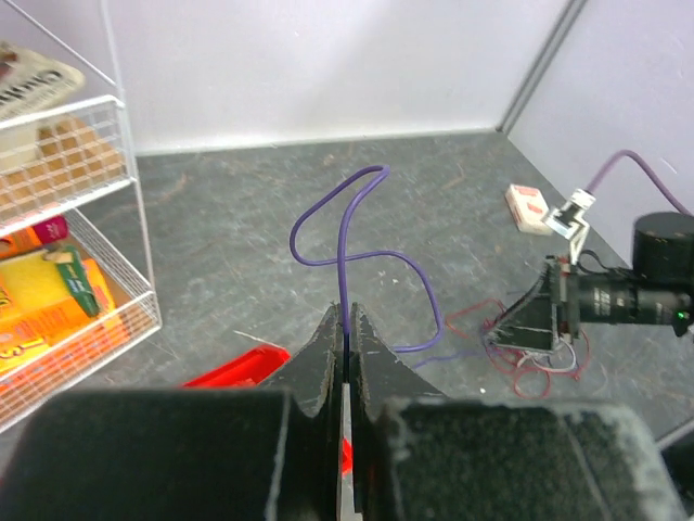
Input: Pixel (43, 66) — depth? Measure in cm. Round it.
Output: 33
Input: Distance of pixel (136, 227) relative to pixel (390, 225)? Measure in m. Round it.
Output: 0.40
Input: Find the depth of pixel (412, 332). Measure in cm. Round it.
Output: 61
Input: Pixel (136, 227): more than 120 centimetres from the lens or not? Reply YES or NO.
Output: NO
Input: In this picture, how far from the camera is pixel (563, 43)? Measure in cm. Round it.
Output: 92
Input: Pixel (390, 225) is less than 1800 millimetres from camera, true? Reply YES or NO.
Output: YES
